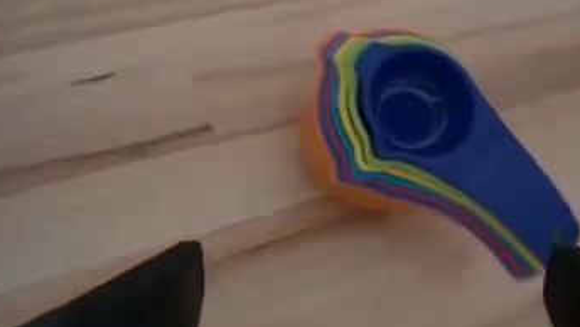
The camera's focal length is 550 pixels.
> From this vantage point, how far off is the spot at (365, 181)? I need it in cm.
The depth is 23.3 centimetres.
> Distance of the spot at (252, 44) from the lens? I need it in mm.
Depth: 305 millimetres.
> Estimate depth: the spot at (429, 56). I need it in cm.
Roughly 24.0 centimetres from the viewpoint.
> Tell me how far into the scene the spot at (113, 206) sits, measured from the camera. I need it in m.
It's 0.271 metres away.
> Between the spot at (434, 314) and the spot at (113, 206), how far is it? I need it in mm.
I'd say 175 millimetres.
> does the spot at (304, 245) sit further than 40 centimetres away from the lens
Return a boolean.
false
